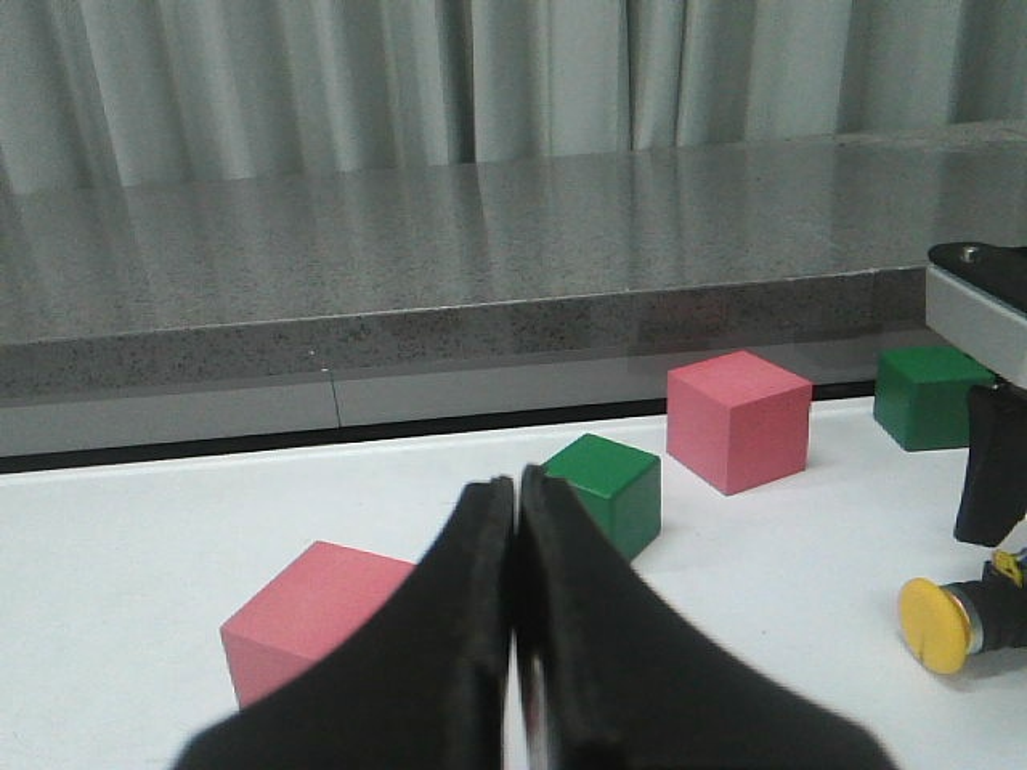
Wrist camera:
Give me the width of the pink cube at (735,408), please. Answer in cm. Tell me briefly.
Approximately 8.2 cm.
Estimate the camera's range to the pink cube at (735,408). Answer in cm. Answer in a sentence.
It's roughly 44.4 cm from the lens.
